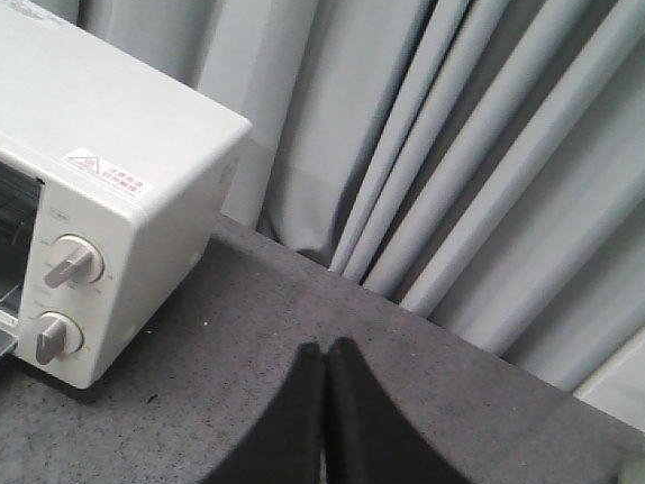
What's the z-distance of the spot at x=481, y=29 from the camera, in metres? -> 0.579 m
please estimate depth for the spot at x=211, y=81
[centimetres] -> 66.2 cm
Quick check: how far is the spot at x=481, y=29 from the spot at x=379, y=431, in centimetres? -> 58.3 cm
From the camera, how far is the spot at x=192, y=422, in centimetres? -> 48.7 cm
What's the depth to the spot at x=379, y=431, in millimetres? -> 78 mm
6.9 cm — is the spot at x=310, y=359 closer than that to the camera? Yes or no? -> No
